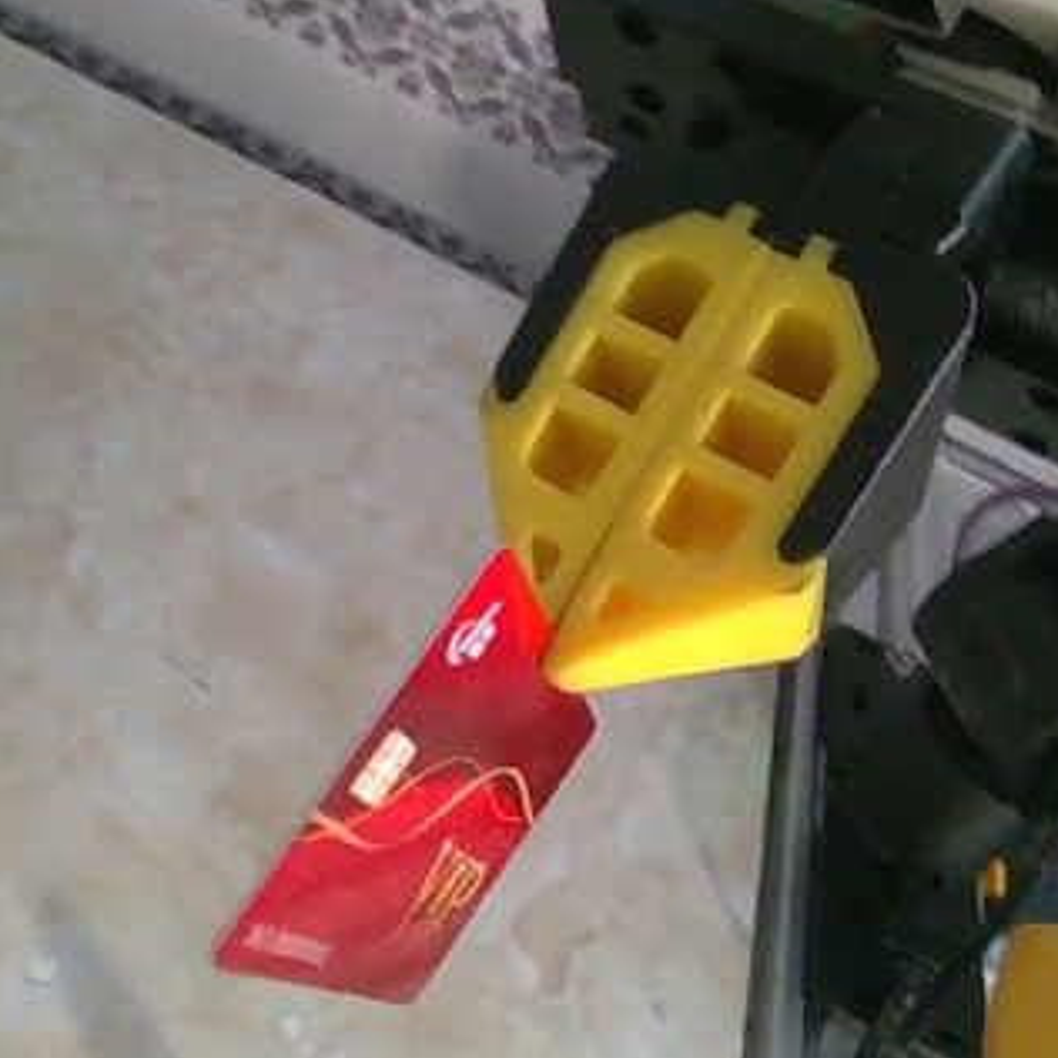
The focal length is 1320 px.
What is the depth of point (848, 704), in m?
0.559
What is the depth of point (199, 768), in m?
0.433
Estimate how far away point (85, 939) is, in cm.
38.0
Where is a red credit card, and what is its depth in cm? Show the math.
Position in the image: (470, 748)
Endpoints: (308, 983), (548, 640)
Span in pixels = sqrt((548 - 308)**2 + (983 - 640)**2) = 419 px
Real span ~ 5.2 cm
Distance from the camera = focal length * real span / span in pixels = 1320 * 5.2 / 419 = 16.4 cm
